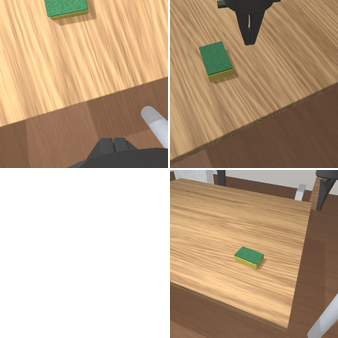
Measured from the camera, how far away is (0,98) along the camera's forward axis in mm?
426

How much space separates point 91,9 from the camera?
15.40 inches

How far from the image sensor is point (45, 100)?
0.419m

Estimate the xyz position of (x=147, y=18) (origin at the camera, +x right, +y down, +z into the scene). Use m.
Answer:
(0.122, -0.126, 0.384)

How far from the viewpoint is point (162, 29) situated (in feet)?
1.258

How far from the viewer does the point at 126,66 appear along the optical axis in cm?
39.7

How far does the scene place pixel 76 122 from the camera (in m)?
1.311

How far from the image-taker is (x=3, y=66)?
419 millimetres

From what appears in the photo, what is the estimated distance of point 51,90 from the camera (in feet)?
1.364

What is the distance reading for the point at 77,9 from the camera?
358mm
